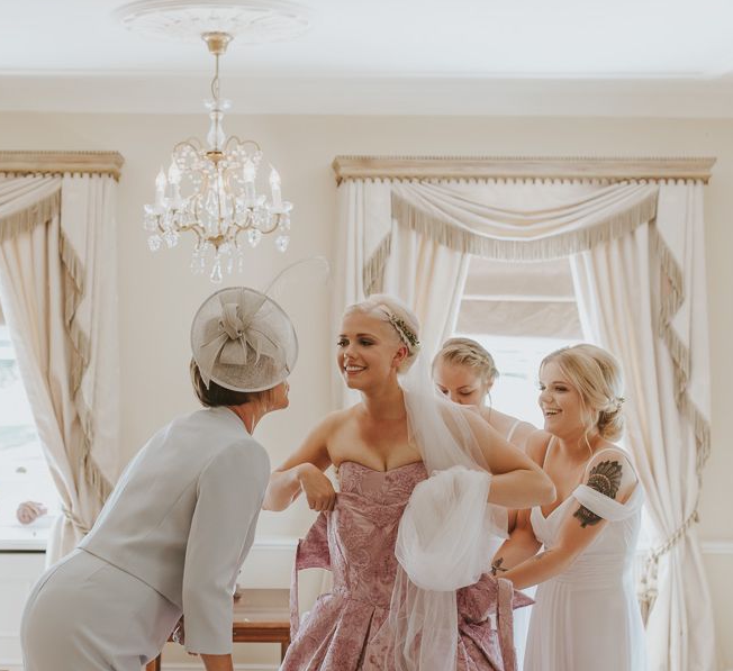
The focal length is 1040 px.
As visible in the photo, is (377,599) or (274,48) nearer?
(377,599)

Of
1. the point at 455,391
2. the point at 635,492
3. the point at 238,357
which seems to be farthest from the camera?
the point at 455,391

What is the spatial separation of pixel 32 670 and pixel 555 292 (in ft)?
12.3

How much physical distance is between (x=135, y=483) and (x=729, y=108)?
4125 millimetres

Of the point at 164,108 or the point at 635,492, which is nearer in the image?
the point at 635,492

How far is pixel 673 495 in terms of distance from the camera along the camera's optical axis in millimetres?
5069

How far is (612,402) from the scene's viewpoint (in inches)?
113

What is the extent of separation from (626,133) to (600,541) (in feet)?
9.72

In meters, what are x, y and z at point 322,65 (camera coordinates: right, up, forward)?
(-0.20, 1.24, 4.76)

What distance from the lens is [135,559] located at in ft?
6.77

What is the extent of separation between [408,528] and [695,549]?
10.4ft

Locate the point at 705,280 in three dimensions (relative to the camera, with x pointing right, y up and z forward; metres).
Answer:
(1.67, 0.27, 5.12)

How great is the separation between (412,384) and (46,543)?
3315 millimetres

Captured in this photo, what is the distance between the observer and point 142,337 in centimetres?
517

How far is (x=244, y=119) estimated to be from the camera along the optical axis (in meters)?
5.19

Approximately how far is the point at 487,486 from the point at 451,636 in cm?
35

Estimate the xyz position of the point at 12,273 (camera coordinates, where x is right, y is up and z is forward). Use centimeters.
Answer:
(-173, 30, 507)

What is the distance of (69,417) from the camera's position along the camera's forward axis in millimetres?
5035

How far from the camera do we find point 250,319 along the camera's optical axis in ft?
7.09

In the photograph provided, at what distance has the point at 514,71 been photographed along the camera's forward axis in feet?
15.9

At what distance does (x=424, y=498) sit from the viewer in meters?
2.34

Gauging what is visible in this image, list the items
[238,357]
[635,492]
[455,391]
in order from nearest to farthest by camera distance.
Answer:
[238,357] → [635,492] → [455,391]

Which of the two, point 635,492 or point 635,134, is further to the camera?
point 635,134
